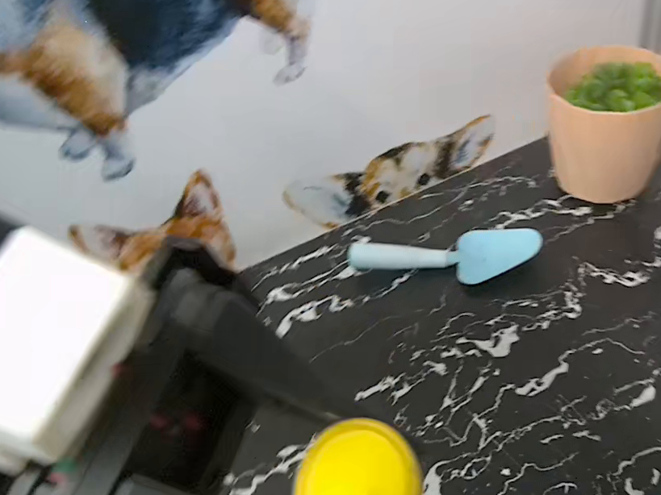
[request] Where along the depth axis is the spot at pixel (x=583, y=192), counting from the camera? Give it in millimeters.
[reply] Maybe 550 mm.
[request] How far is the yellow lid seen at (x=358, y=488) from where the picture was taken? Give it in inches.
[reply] 5.4 in from the camera.
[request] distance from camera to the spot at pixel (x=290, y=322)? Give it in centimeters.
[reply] About 56.3 cm.
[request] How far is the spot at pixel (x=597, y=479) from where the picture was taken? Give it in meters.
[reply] Depth: 0.372 m.
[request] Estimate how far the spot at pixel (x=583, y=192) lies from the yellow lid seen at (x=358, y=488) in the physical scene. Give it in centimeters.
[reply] About 50.6 cm apart.
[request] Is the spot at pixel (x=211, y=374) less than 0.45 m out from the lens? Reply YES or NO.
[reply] YES.
